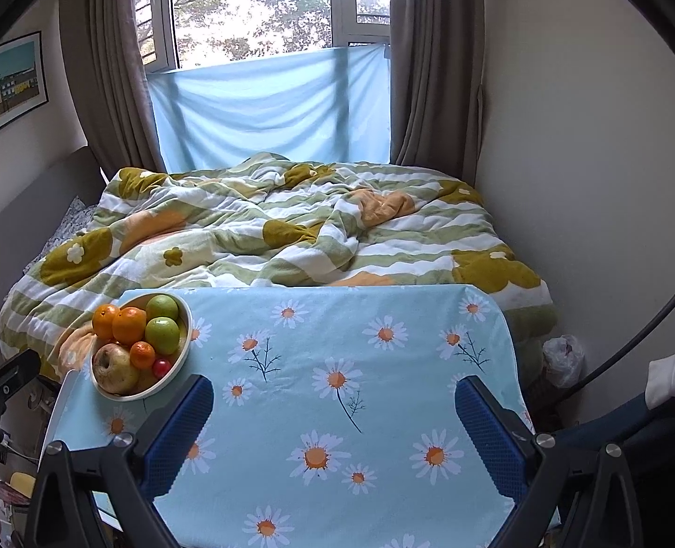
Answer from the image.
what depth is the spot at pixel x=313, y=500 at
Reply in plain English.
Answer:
In this image, the depth of the spot at pixel x=313, y=500 is roughly 232 mm.
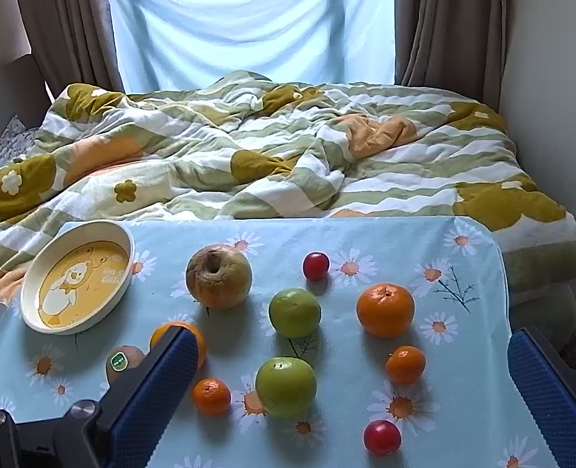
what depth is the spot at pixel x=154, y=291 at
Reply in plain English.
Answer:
In this image, the depth of the spot at pixel x=154, y=291 is roughly 443 mm.
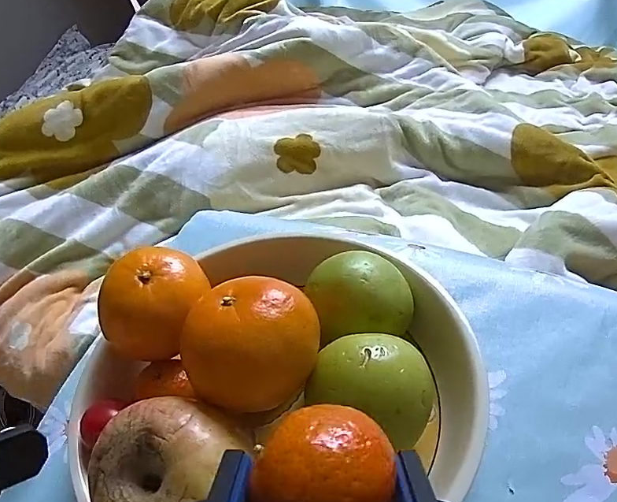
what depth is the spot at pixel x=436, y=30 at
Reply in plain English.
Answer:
In this image, the depth of the spot at pixel x=436, y=30 is roughly 986 mm.
